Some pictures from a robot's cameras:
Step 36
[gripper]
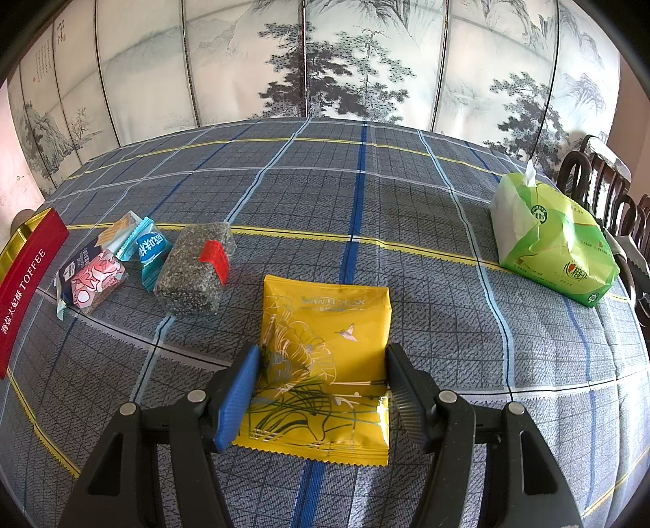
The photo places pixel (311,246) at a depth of 18 centimetres.
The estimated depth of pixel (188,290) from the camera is 12 centimetres.
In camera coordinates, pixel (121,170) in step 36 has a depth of 33 centimetres.
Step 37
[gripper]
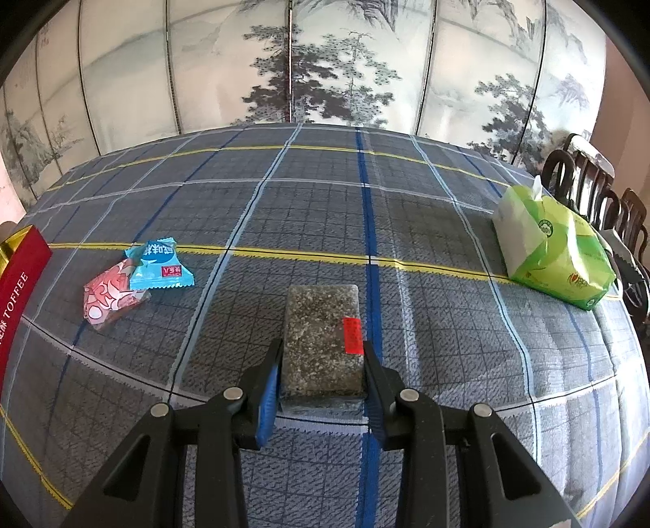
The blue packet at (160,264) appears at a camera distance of 14 centimetres.
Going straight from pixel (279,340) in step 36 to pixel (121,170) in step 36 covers 48 centimetres.
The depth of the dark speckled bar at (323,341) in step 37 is 10 centimetres.
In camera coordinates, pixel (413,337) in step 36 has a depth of 13 centimetres.
